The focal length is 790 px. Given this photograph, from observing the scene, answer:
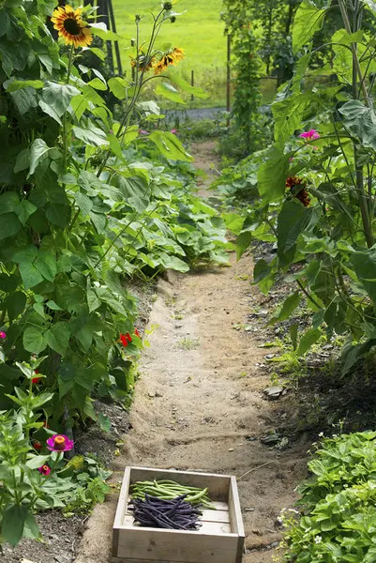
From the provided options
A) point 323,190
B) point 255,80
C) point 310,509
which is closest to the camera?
point 310,509

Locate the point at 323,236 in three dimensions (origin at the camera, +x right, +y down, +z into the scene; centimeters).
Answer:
(61, -20, 361)

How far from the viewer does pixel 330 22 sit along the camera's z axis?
10.1 metres

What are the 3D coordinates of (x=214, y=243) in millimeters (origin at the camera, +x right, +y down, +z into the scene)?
(226, -326, 6816)

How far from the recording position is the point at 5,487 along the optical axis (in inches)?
90.1

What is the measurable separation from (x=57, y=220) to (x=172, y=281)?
11.0ft

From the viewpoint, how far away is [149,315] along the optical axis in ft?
17.6

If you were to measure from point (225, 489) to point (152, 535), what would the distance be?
21.6 inches

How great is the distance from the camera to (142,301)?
5.57 metres

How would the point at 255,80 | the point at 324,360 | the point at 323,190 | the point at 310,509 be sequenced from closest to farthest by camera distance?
the point at 310,509 → the point at 323,190 → the point at 324,360 → the point at 255,80

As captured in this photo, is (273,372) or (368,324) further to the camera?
(273,372)

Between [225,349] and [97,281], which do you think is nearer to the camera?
[97,281]

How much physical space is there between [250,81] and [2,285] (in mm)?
7923

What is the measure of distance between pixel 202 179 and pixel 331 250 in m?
6.58

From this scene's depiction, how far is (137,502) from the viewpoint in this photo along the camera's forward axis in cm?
315

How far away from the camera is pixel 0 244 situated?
10.0 ft

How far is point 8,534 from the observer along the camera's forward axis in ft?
6.95

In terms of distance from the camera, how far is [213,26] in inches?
782

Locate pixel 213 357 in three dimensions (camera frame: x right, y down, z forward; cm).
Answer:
(16, 47, 489)

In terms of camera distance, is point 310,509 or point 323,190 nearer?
point 310,509

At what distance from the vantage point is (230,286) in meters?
6.24

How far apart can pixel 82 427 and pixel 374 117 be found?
1.90 m

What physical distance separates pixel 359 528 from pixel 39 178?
5.38 feet
